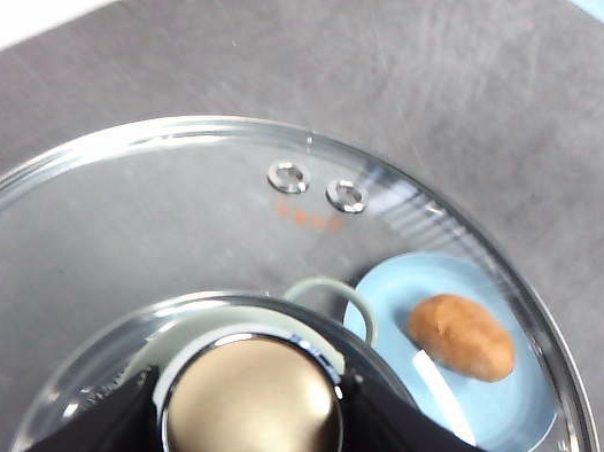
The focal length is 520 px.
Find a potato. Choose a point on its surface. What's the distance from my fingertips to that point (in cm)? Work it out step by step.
Where the fingertips would meet: at (249, 381), depth ~ 13.3 cm
Potato: at (454, 327), depth ~ 44.1 cm
Forward = object depth - fingertip depth = 44.1 - 13.3 = 30.8 cm
Right of the fingertips ~ 17.2 cm
Down from the fingertips ~ 1.7 cm
Straight-line distance = sqrt(forward**2 + right**2 + down**2) = sqrt(30.8**2 + 17.2**2 + 1.7**2) = 35.3 cm
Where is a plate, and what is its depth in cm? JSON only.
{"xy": [505, 418], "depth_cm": 45.9}
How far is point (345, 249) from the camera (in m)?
0.528
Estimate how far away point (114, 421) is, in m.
0.098
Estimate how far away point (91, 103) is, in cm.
58.3
